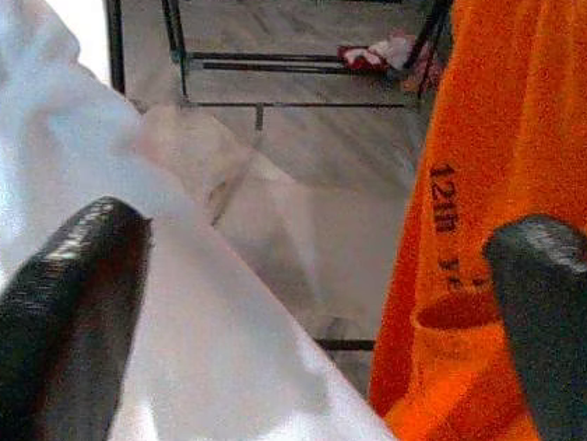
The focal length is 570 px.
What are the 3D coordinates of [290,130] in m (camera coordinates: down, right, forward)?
(-0.183, -0.008, 1.160)

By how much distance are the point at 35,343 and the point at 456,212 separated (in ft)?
0.884

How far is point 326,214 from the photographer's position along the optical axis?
3.354 ft

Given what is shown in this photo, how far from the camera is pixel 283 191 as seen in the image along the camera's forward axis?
1.049m

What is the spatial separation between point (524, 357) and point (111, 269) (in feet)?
0.216

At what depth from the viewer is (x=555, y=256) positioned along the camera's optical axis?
0.276 feet

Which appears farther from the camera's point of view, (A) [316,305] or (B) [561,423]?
(A) [316,305]

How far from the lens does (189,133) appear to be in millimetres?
1131

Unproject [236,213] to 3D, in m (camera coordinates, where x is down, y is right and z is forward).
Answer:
(-0.012, -0.102, 1.006)

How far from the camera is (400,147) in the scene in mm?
1151

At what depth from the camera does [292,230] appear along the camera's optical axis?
993mm

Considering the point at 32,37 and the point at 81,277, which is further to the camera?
the point at 32,37

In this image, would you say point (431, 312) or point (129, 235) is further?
point (431, 312)

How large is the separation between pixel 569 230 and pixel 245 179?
3.223 feet

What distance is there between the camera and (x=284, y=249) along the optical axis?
38.04 inches

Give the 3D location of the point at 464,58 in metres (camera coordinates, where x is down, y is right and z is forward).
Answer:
(-0.081, 0.085, 0.284)

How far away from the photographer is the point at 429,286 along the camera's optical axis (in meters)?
0.323

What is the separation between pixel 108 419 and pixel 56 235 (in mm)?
28

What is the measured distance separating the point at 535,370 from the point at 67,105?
0.671ft

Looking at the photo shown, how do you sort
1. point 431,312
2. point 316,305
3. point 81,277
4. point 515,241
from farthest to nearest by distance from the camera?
point 316,305
point 431,312
point 515,241
point 81,277

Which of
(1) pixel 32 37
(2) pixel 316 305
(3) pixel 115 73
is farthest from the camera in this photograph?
(2) pixel 316 305

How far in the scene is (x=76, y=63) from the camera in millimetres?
237

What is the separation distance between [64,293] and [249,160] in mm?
1038
